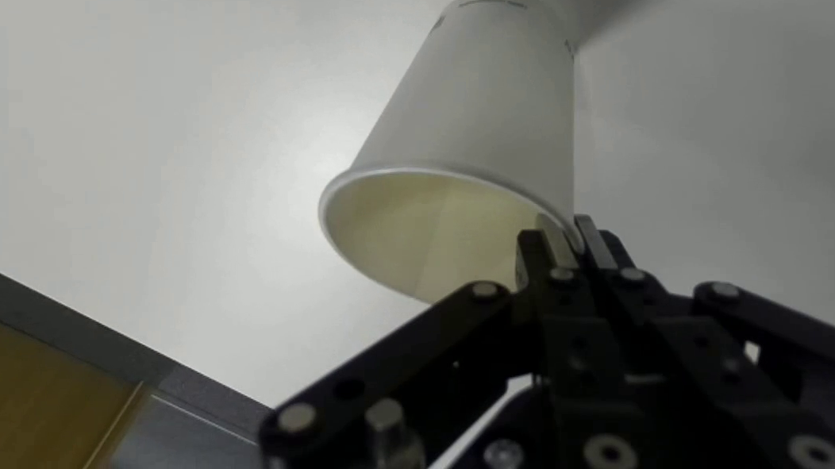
The longest side of the tapered white paper cup at x=456, y=159 is approximately 4.4 inches.
Along the camera's viewing axis, the tapered white paper cup at x=456, y=159 is 5.6 inches out.
The physical width of the tapered white paper cup at x=456, y=159 comes out to 2.7 inches.
